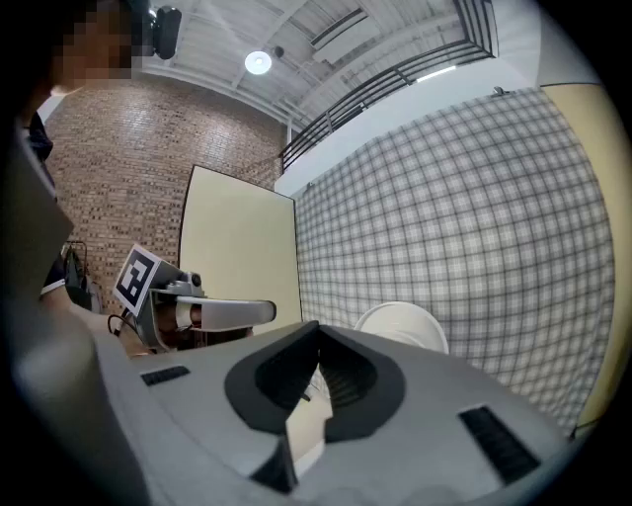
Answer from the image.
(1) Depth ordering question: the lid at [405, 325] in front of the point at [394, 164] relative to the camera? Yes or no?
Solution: yes
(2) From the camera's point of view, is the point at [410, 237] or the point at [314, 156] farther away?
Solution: That would be the point at [314, 156].
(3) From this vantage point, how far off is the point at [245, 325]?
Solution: About 13.4 centimeters from the camera.
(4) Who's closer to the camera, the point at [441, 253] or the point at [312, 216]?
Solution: Closer: the point at [441, 253]
